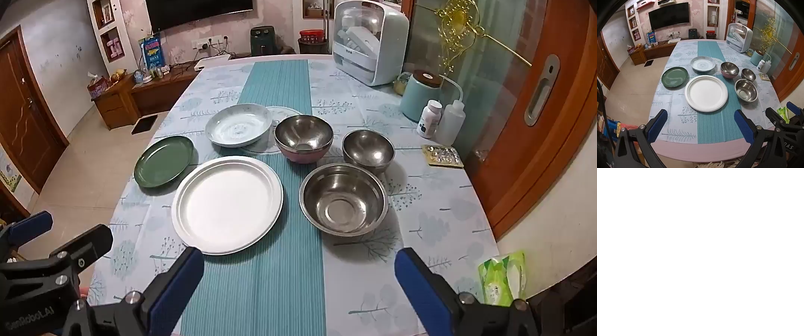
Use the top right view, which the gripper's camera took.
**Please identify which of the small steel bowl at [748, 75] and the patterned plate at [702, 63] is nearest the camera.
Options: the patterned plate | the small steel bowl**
the small steel bowl

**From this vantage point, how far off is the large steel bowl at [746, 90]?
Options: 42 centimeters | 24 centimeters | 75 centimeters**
42 centimeters

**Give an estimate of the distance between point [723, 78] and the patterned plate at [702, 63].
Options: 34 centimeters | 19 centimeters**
19 centimeters

